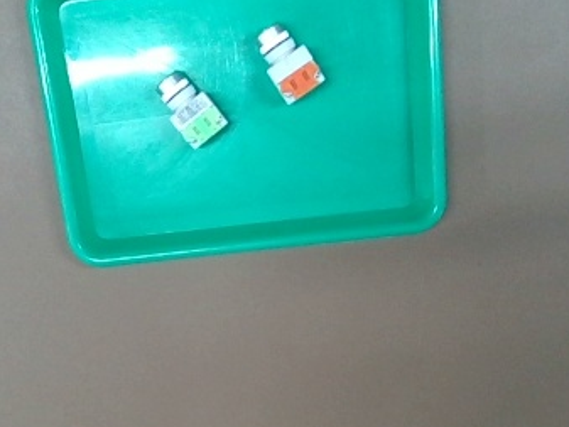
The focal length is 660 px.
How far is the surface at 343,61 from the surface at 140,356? Looks like 33.3 centimeters.
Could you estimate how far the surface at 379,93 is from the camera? Roughly 59.3 centimeters.
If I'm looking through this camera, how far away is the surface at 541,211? Somewhere near 62.1 centimeters.
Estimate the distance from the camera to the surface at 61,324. Close to 61.2 centimeters.
